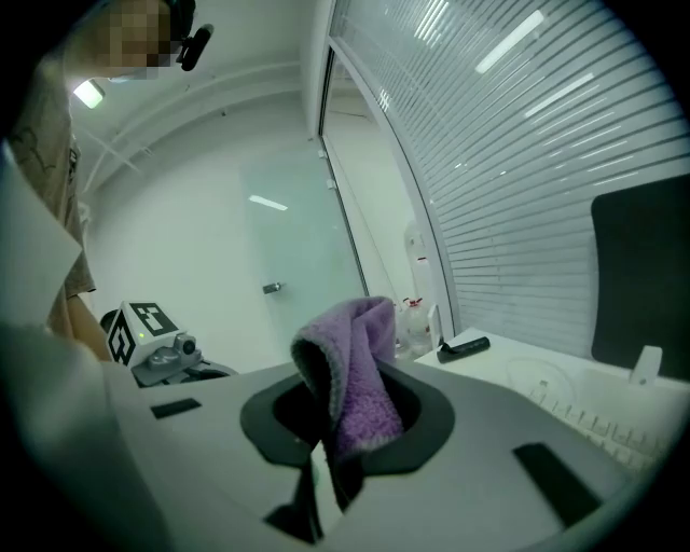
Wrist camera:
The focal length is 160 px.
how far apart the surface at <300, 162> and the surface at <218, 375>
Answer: around 1.760 m
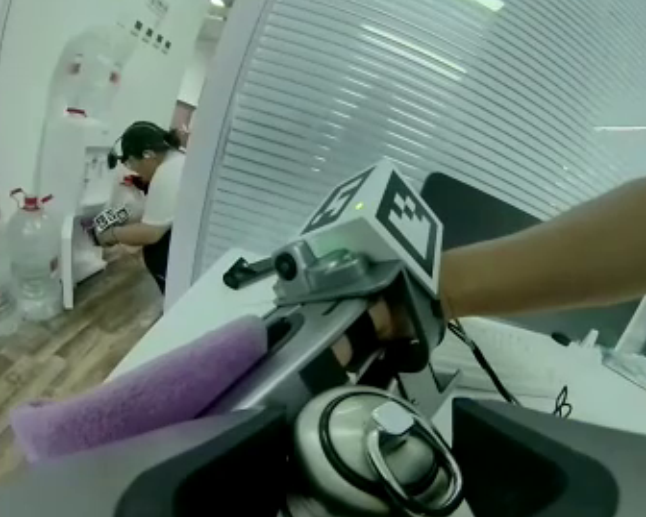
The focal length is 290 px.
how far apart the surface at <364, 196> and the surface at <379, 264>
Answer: around 0.039 m
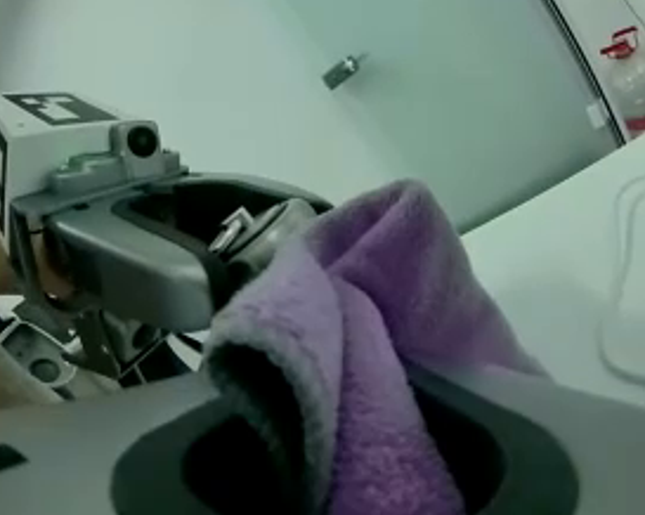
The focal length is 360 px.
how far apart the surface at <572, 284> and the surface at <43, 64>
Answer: around 2.810 m
